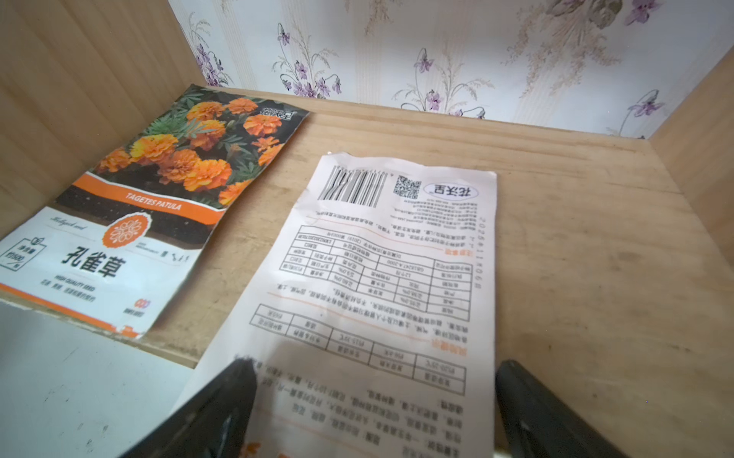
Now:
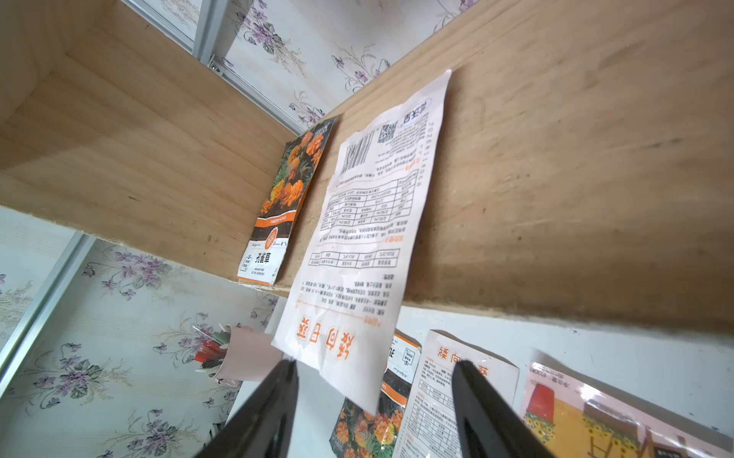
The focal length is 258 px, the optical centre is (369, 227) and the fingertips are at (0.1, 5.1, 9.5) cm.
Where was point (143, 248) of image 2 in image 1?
out of view
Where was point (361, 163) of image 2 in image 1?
[370, 206]
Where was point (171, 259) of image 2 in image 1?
out of view
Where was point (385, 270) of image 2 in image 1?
[442, 394]
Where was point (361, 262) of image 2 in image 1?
[380, 358]
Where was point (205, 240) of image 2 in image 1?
out of view
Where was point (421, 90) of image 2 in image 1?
[455, 169]
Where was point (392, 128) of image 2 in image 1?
[414, 186]
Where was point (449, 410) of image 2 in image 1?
out of view
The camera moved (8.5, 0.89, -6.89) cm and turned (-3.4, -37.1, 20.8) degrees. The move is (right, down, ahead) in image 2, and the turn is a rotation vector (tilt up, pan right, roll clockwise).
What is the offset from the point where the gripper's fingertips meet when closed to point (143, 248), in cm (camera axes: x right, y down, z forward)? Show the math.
Same point in image 1: out of view, so can't triangulate
Estimated depth ≈ 24.0 cm
Right of the camera ≈ -21.1 cm
Down from the camera ≈ 1.8 cm
From the fingertips = (right, down, depth) − fingertips = (-21.1, 1.8, 24.0) − (0.1, 5.1, 9.5) = (-21.2, -3.3, 14.5) cm
Is that point where the fingertips would close? no
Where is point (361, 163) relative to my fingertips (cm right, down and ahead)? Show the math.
Same point in image 1: (370, 206)
Lens distortion: small
Without the rotation = (370, 206) rotated by (3.4, 37.1, -20.8) degrees = (547, 149)
Shift in x = 547 − 361 = 186 px
Pixels from centre = 547 − 369 = 178 px
Depth = (focal length × move right − pixels from centre × move ahead) / shift = (258 × 8.5 − 178 × (-6.89)) / 186 = (2193 − (-1226.42)) / 186 = 3419.42 / 186 = 18.4 cm
Right of the camera ≈ -0.5 cm
Down from the camera ≈ -4.3 cm
From the fingertips = (right, down, depth) − fingertips = (-0.5, -4.3, 18.4) − (0.1, 5.1, 9.5) = (-0.6, -9.4, 8.9) cm
Is that point where the fingertips would close? no
